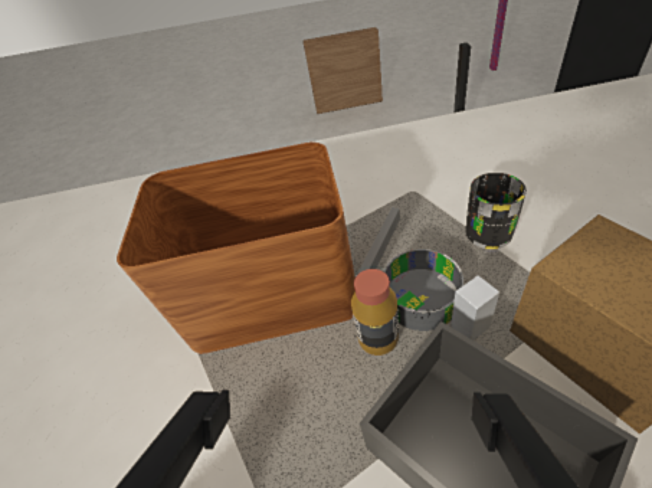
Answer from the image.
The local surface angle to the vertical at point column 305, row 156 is 0°.
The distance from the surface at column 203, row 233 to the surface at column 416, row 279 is 25.9cm.
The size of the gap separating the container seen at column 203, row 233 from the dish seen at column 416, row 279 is 2.7cm.
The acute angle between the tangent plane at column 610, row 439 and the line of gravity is 1°.
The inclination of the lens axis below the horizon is 44°.
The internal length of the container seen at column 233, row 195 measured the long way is 18.5cm.
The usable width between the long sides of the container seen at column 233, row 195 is 13.3cm.
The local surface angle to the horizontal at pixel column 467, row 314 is 90°.
